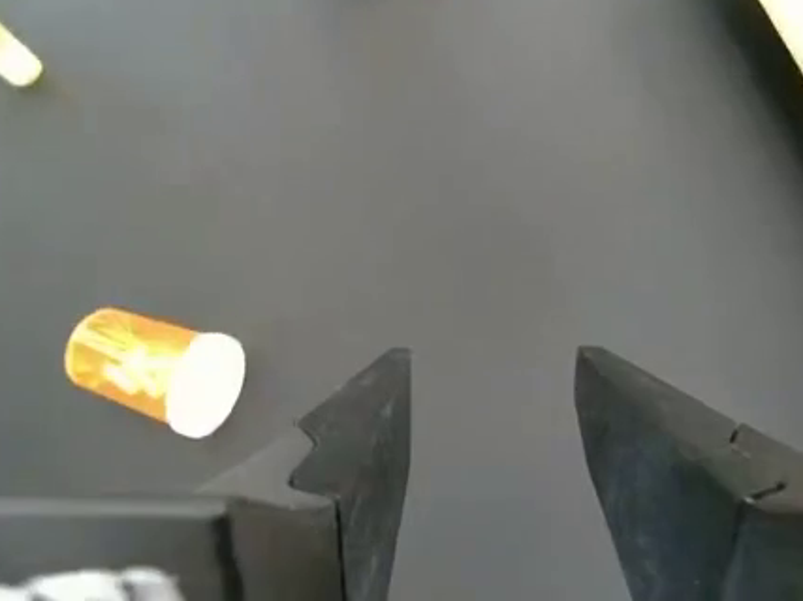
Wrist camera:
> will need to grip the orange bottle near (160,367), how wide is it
About 4.0 cm
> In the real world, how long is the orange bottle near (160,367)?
About 7.9 cm
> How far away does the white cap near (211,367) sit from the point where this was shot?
About 27.0 cm
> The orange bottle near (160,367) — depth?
About 26.1 cm
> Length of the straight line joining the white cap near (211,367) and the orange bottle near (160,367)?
About 2.1 cm
